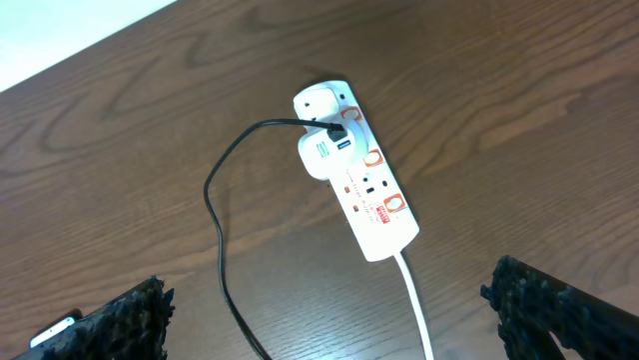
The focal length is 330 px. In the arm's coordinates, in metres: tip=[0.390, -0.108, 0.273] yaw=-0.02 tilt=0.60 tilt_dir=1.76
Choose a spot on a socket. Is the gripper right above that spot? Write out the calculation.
Socket: at (374, 204)
Going straight down, the gripper lands at: (352, 248)
Offset right in the picture ≈ 0.025 m
Offset up in the picture ≈ 0.049 m
Picture right, in the arm's axes = (cos(yaw), sin(yaw)) = (cos(-0.02), sin(-0.02)) = (1.000, -0.020)
Picture up, in the arm's axes = (-sin(yaw), cos(yaw)) = (0.020, 1.000)
Move = offset right · picture right + offset up · picture up = 0.025 · (1.000, -0.020) + 0.049 · (0.020, 1.000) = (0.026, 0.049) m
New position = tip + move = (0.390, -0.108) + (0.026, 0.049) = (0.416, -0.059) m
Distance to move = √(0.026² + 0.049²) = 0.055 m
Lined up (within 0.02 m)? 0.055 ≥ 0.02, so no
